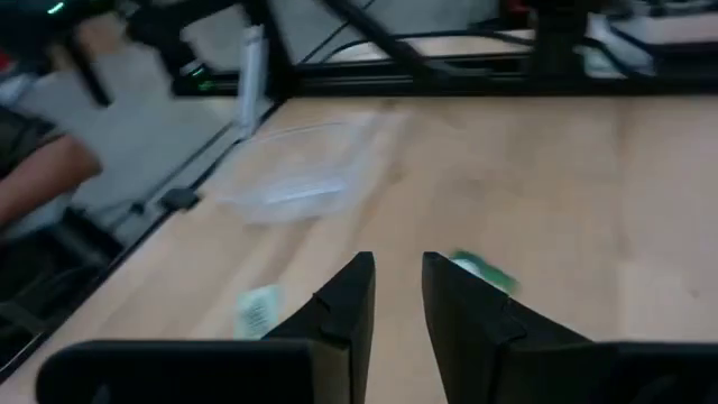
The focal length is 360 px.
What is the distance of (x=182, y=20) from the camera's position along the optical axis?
58.7 centimetres

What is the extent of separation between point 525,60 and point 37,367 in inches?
21.17

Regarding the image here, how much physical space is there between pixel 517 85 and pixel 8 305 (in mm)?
507

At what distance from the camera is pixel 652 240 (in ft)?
0.761

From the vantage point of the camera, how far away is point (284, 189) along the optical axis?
38.2cm

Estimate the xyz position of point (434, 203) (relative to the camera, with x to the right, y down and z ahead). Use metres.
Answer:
(0.063, 0.000, 0.308)

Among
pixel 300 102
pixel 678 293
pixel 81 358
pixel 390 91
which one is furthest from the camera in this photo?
pixel 300 102

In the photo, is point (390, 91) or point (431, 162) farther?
point (390, 91)

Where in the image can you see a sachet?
(482,269)

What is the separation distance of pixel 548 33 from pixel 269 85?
358mm

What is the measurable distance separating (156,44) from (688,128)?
2.346ft

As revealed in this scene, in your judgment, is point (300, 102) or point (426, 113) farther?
point (300, 102)

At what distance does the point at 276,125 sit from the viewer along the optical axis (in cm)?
49.6

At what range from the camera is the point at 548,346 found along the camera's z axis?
0.056 metres

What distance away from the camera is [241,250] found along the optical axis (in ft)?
1.088

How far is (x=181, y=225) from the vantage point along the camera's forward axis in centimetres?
38.7

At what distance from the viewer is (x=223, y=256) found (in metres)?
0.332

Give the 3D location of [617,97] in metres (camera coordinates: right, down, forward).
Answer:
(0.248, -0.103, 0.346)
